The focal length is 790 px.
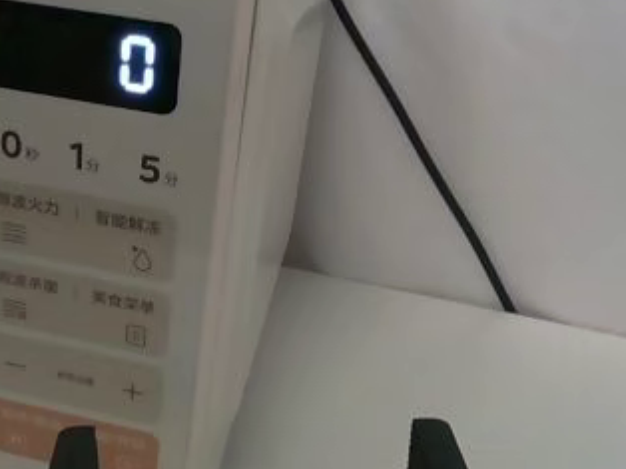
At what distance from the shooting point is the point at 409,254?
54.4 centimetres

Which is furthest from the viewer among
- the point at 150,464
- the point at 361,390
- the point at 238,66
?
the point at 361,390

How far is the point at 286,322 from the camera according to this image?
500 mm

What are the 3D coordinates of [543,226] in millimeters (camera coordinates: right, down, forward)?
(144, -6, 517)

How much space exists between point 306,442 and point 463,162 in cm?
20.5

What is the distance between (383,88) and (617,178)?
0.491 ft

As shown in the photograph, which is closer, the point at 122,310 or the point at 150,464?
the point at 122,310

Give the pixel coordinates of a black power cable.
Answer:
(423, 158)

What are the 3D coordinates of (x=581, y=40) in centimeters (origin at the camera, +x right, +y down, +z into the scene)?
(15.1, -11.0, 45.8)

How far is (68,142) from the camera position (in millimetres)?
206

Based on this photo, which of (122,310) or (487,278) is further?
(487,278)

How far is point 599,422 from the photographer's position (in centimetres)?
45.8

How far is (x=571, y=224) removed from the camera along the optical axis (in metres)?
0.513

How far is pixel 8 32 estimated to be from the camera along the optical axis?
19.4 cm

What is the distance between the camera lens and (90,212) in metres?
0.215

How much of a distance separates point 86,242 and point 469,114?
32.3 centimetres

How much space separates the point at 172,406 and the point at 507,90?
31.6 cm

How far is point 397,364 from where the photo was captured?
0.477m
